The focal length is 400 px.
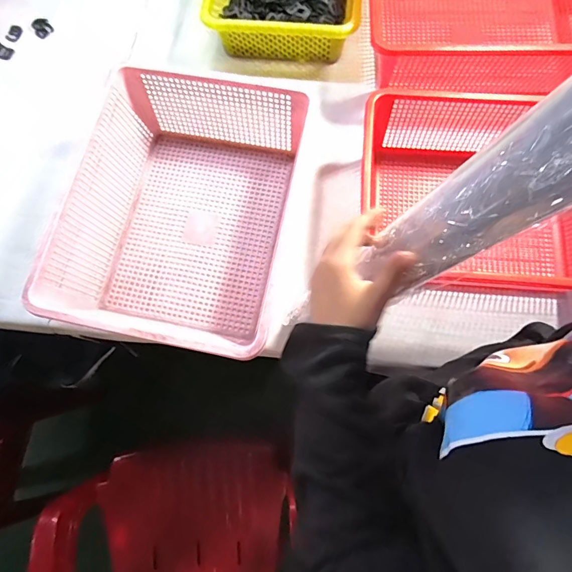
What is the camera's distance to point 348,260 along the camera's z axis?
320 mm

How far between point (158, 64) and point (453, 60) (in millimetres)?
501

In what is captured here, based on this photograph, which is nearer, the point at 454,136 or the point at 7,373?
the point at 454,136

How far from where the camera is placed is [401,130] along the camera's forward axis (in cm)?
62.5

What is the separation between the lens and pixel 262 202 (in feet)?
2.102

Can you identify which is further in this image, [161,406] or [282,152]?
[161,406]

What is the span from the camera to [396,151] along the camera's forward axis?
0.658 metres

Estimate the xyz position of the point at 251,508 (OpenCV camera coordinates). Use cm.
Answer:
(-7.4, 47.6, 85.7)

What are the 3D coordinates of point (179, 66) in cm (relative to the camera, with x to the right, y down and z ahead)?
(-18.9, -38.9, 70.7)

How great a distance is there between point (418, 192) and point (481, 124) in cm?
12.8

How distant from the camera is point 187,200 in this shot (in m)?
0.648

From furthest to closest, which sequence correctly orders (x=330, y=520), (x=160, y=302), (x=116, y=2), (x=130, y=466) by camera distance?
(x=130, y=466)
(x=116, y=2)
(x=160, y=302)
(x=330, y=520)

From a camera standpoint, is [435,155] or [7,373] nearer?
[435,155]

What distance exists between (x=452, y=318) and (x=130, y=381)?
3.392 ft

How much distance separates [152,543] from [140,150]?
78.8 cm

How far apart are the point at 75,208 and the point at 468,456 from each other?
533 mm

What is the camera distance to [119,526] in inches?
33.22

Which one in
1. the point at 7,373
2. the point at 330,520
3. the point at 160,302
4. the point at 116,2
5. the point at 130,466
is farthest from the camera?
the point at 7,373

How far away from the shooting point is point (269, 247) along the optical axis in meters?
0.624

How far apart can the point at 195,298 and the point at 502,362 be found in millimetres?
427

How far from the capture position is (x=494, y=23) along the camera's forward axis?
2.390 feet

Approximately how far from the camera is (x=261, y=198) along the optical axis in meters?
0.642

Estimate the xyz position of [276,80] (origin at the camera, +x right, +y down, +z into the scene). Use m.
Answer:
(-0.016, -0.363, 0.705)
